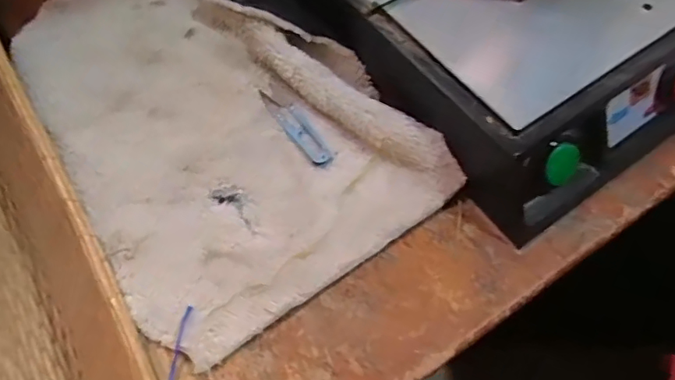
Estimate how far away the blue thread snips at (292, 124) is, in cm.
48.5
